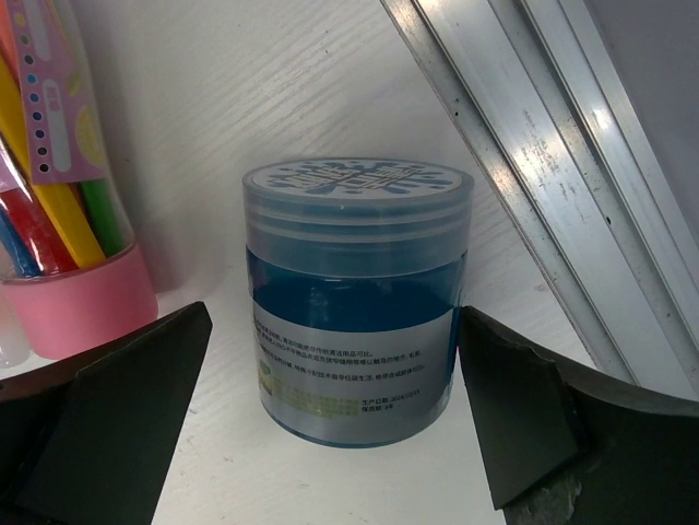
Query: If the arm swaps the places of the blue jar at (357, 241) and the blue pen at (25, 265), which way does the blue pen at (25, 265) travel in the image, left or right?
Result: right
Query: In a copy of this image mirrored left-to-right, is the yellow highlighter at (57, 197) to the right or left of the blue jar at (357, 241)?
Result: right
Query: To slide the yellow highlighter at (57, 197) away from the centre of the photo, which side of it should you push on, left or right?
Result: right
Query: Which word, left or right, makes 'the blue pen at (25, 265) is not to the ___ of the gripper' false from the camera's view?
Result: left
